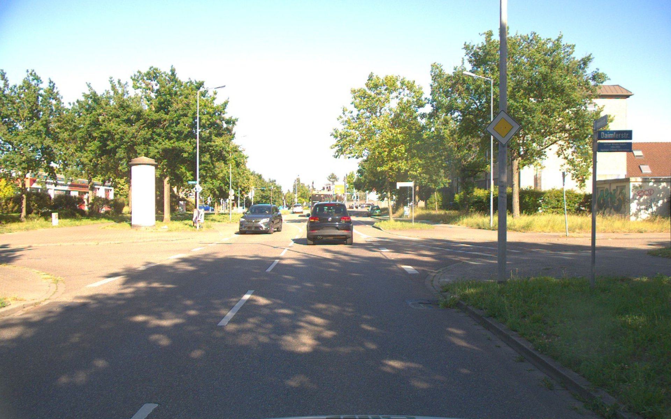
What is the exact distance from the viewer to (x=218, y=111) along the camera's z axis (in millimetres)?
40651

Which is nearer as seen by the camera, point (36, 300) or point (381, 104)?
point (36, 300)

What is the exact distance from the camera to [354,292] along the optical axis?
1035cm

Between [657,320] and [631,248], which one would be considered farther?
[631,248]

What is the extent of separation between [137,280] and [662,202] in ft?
118

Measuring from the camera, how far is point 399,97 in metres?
43.3

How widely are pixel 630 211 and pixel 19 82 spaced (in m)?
40.4

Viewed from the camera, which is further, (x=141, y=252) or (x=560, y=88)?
(x=560, y=88)

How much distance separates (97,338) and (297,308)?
301cm

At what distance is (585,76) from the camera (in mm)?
34699

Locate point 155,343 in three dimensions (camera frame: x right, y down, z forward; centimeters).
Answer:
(-211, 149, 643)

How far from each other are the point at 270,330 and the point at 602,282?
5817 mm

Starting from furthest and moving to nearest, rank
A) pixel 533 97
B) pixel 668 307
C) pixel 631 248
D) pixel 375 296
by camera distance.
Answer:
pixel 533 97
pixel 631 248
pixel 375 296
pixel 668 307

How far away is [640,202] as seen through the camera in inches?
1469

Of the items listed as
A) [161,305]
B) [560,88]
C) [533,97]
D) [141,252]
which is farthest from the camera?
[560,88]

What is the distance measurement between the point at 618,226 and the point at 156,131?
29.9 metres

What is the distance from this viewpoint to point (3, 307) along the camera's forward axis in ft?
28.6

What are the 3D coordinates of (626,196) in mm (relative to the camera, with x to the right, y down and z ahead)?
(19127, -609, 37821)

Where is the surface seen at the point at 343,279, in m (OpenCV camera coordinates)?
(0.06, 1.50, 12.15)

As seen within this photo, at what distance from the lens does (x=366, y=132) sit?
40075mm

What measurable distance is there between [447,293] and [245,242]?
1667cm

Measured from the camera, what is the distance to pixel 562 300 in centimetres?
833

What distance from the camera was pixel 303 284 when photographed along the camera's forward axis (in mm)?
11253
